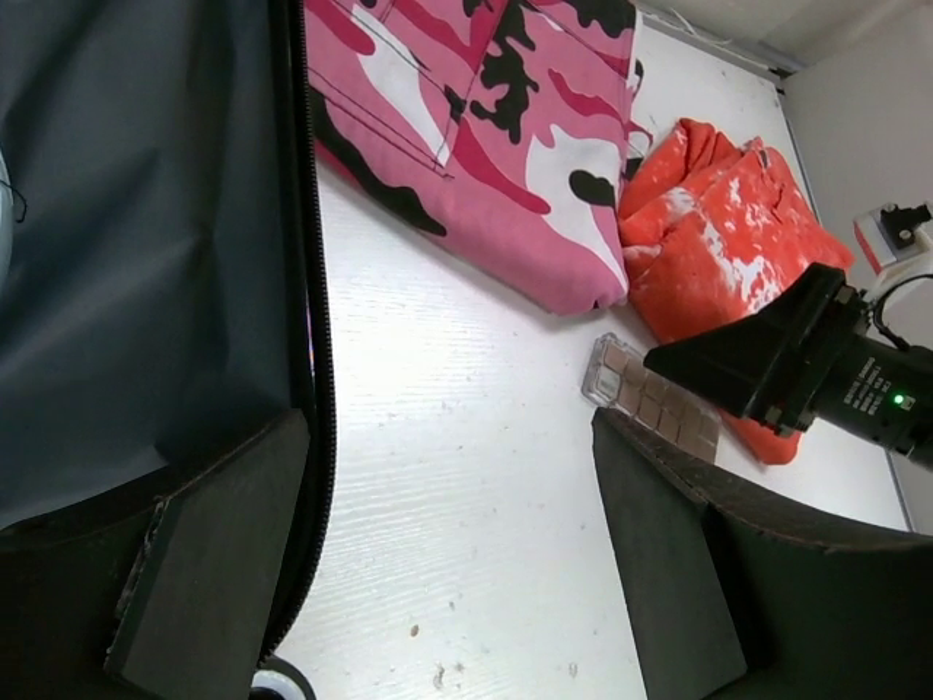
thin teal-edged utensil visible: no
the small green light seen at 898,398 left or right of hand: right
